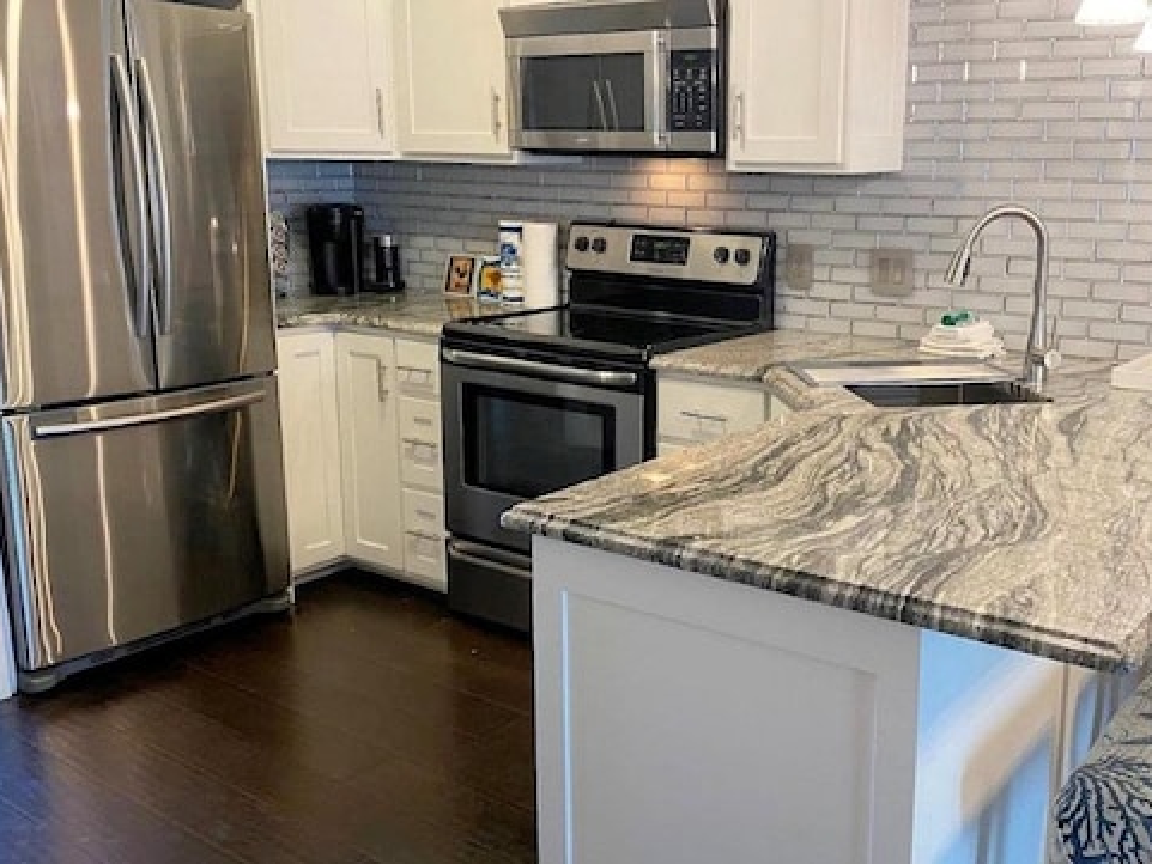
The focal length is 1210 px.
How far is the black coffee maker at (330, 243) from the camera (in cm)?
427.3
